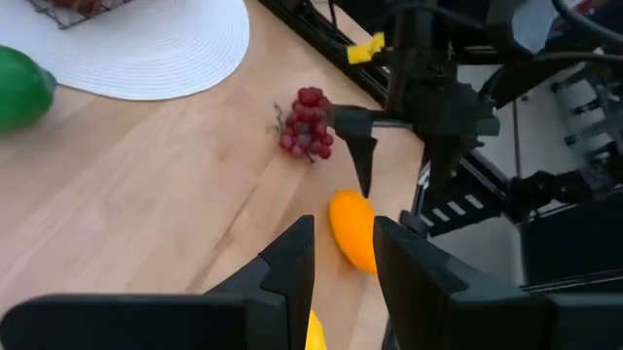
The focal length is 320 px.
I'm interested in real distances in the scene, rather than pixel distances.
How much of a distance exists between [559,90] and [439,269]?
20.136 feet

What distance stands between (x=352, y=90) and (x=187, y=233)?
38.7 centimetres

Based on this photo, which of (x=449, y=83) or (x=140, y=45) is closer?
(x=449, y=83)

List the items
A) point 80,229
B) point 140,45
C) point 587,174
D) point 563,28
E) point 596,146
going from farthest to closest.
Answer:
point 596,146, point 587,174, point 563,28, point 140,45, point 80,229

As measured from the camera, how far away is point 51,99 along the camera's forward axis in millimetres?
266

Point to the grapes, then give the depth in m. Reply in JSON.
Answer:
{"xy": [308, 122], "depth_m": 0.417}

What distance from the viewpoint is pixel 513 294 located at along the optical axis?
5.8cm

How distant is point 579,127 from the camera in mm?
4341

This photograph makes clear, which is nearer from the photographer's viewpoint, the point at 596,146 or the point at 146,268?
the point at 146,268

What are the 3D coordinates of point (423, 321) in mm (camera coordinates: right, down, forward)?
(24, 31, 68)

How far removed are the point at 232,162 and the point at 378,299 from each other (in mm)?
250

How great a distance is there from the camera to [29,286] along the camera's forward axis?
237mm

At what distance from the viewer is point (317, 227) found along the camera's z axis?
0.399 meters

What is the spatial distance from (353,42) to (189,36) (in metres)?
0.323

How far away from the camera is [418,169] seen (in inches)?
22.43

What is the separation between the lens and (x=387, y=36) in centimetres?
32.3

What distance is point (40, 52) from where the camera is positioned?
0.311 meters

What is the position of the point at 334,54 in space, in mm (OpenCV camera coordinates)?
(36, -219, 559)
